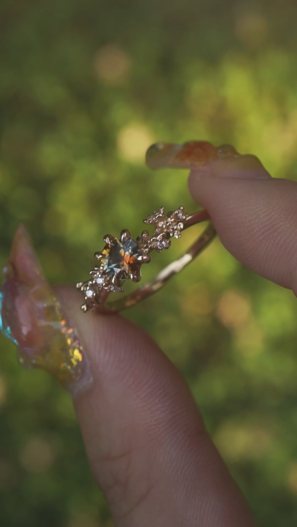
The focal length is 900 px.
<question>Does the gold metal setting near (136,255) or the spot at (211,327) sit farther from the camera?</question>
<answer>the spot at (211,327)</answer>
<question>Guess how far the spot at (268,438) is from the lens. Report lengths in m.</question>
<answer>0.147 m</answer>
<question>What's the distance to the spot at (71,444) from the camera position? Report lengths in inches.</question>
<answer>5.8 in</answer>
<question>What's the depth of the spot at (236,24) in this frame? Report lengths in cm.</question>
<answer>16.2 cm</answer>
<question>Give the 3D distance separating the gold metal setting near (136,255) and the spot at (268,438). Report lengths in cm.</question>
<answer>5.2 cm</answer>
